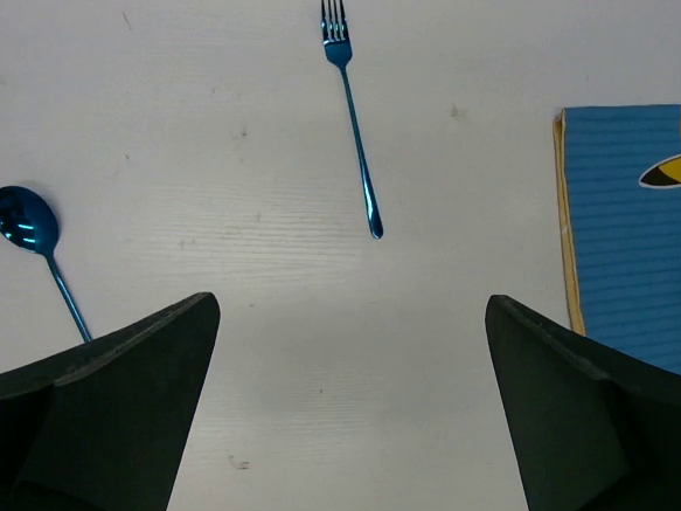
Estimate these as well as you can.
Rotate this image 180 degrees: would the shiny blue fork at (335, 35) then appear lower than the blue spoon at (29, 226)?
yes
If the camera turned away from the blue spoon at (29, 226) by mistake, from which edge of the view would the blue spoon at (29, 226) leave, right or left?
left
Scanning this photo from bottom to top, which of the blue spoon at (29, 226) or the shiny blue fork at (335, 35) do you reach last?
the shiny blue fork
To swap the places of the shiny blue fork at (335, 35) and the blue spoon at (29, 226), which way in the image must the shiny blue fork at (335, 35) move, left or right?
left
